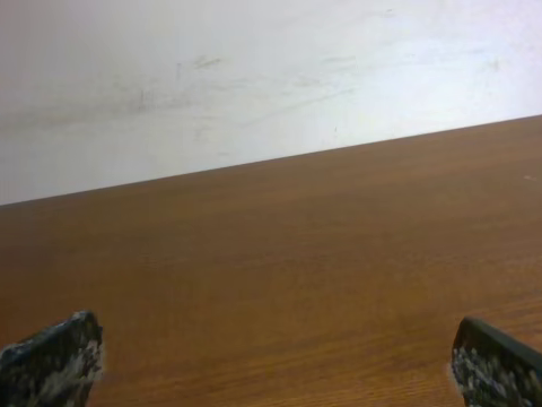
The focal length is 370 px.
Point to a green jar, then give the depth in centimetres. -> No green jar visible
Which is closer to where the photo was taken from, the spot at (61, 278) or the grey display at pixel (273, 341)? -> Grey display not visible
